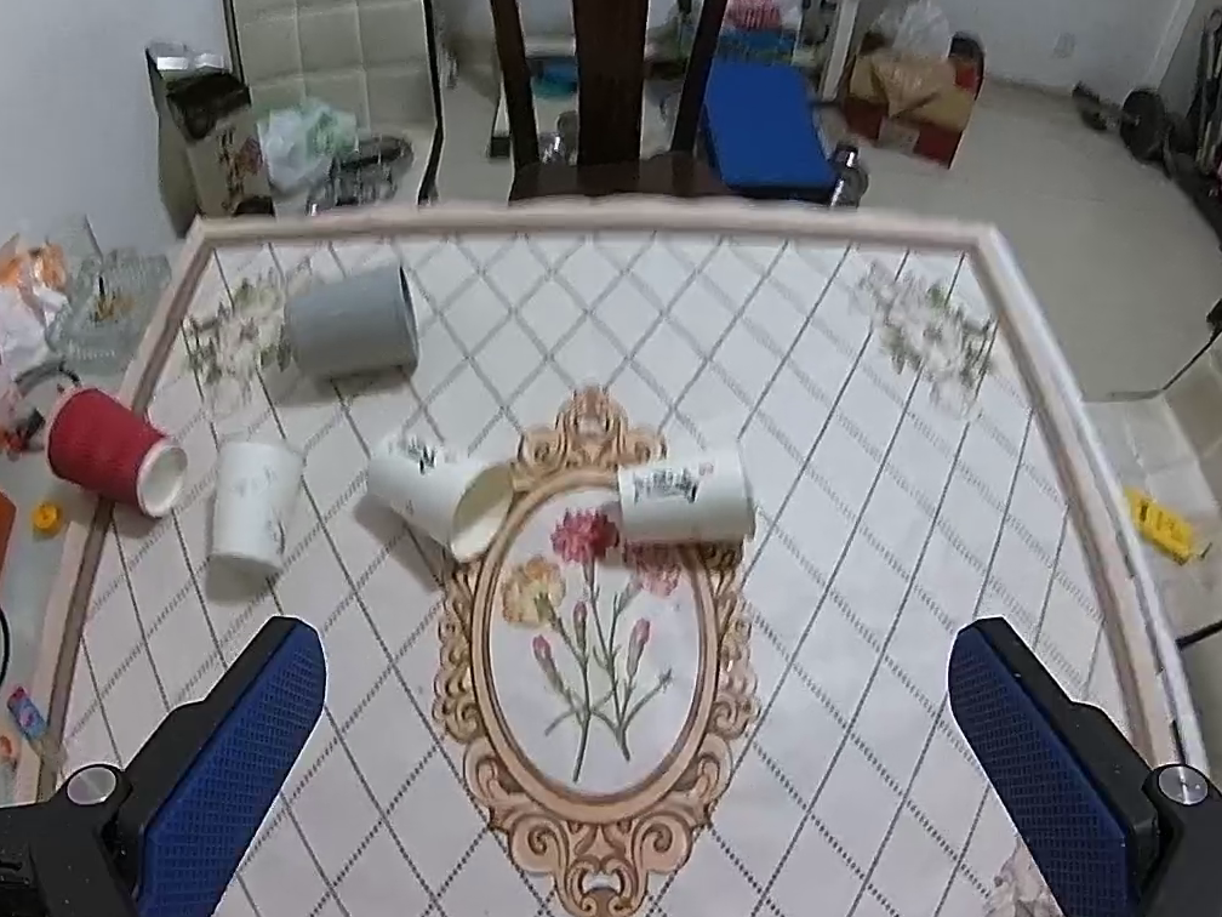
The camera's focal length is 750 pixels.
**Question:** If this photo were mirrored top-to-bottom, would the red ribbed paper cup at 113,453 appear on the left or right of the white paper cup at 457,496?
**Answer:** left

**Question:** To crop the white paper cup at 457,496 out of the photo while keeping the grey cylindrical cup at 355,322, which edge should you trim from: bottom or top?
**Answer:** bottom

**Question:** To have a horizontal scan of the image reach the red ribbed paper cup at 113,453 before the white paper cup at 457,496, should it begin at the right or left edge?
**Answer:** left

